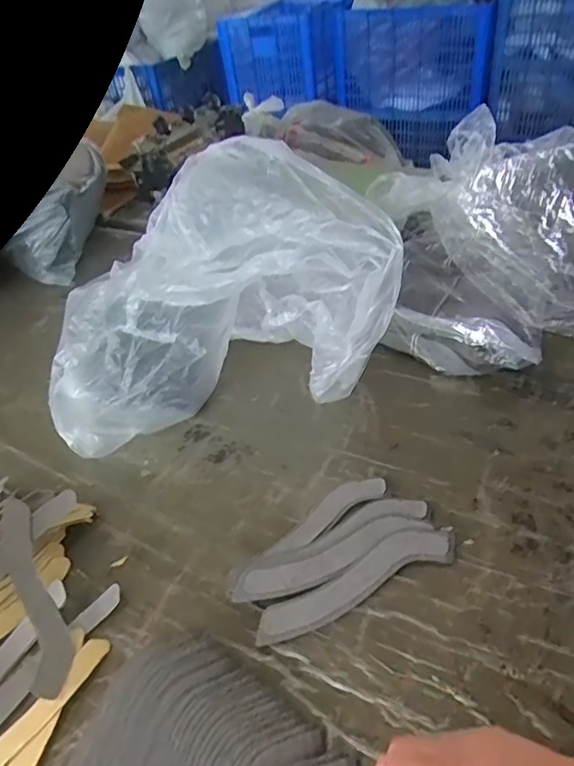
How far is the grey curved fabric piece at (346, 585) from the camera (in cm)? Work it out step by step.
Opposite edges: (256, 633), (452, 536)
True size ≈ 16.3 cm
Apparent size = sqrt((452 - 256)^2 + (633 - 536)^2) = 219 px
Focal length ≈ 570 px
Depth = focal length * true size / apparent size = 570 * 16.3 / 219 = 42.4 cm
